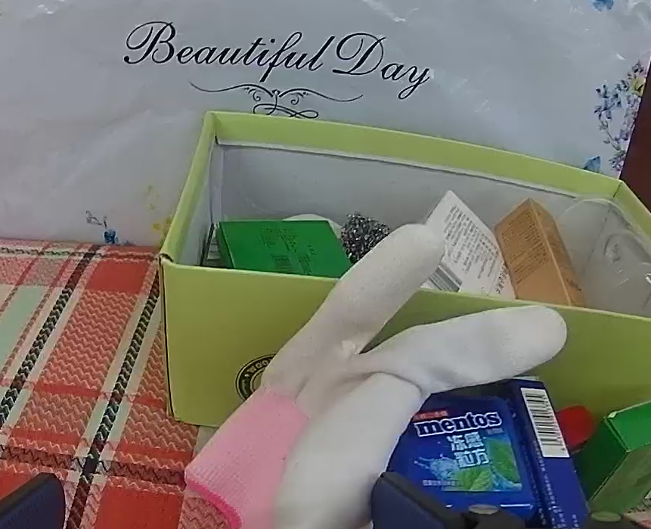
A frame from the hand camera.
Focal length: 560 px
- camera-to-white glove at pixel <364, 391> distance (centimeters): 17.5
- depth excess of the spot at <48, 209> over the green box at pixel <224, 344> (centimeters): 13.6
- camera range to the spot at <327, 27> (centimeters): 29.6
- extra camera distance the spot at <587, 206> compared to the spot at <566, 259> (centimeters): 6.3
- the spot at <392, 188> camera depth (centimeters): 34.4
- estimated depth of the spot at <187, 437> (centimeters): 23.1
- the spot at <449, 23> depth (from camera) (centimeters): 29.8
